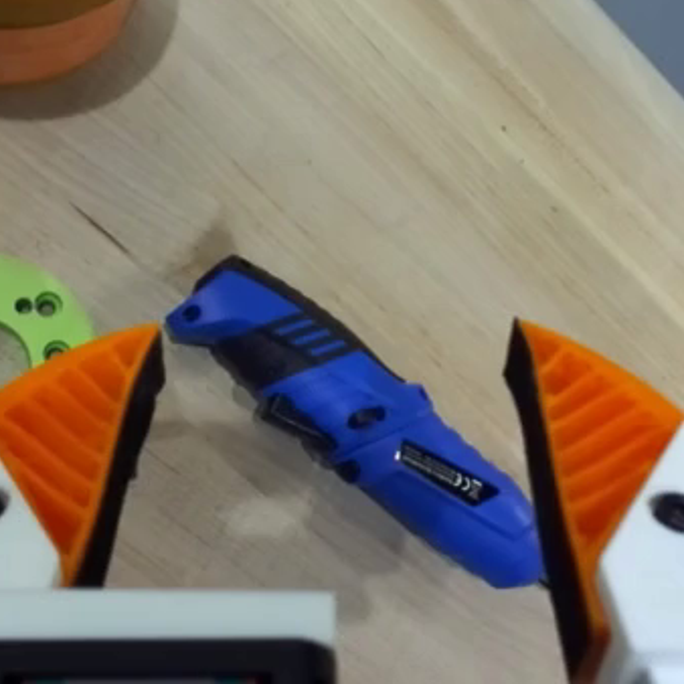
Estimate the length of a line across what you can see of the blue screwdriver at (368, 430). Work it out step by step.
True span ≈ 4.7 cm
Opposite edges: (335, 472), (407, 382)
Span in pixels = √((407 - 335)² + (472 - 382)²) = 115 px
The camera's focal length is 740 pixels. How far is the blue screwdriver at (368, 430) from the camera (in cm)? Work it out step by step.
Depth = focal length · true span / span in pixels = 740 · 4.7 / 115 = 30.2 cm
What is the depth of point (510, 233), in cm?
39.9
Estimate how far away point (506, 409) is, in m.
0.377
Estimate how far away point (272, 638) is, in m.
0.073
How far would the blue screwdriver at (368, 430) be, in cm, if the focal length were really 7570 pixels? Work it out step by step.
Depth = focal length · true span / span in pixels = 7570 · 4.7 / 115 = 309.4 cm
